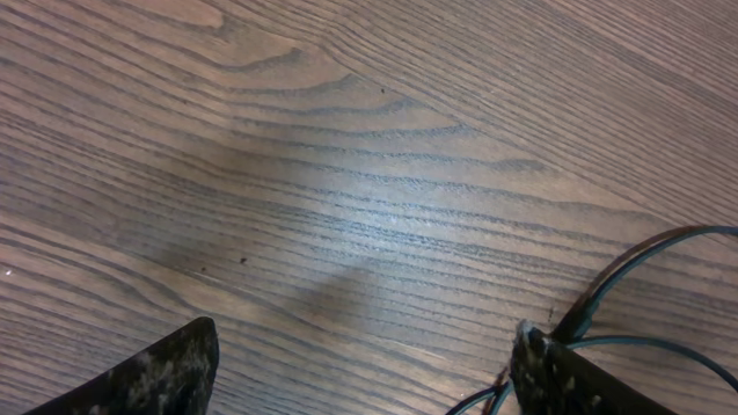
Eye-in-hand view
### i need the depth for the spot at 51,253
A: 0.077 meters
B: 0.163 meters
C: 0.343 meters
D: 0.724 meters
B

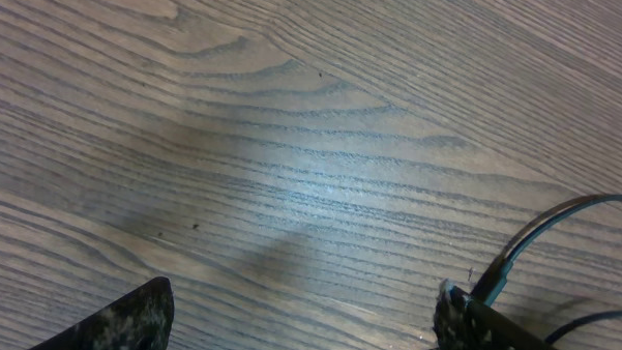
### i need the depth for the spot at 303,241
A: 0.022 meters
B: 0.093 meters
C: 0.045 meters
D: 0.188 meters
D

